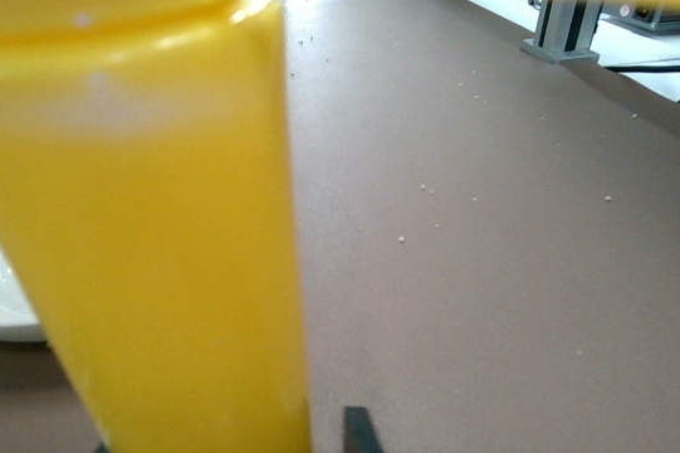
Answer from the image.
Prompt: By how much, and which way, is the yellow squeeze bottle located at (106,101) off to the side of the gripper?
Response: left by 9 millimetres

